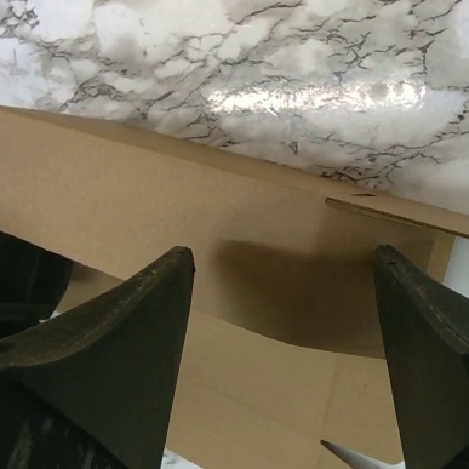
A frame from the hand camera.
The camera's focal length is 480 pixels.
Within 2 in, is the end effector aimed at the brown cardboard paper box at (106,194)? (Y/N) N
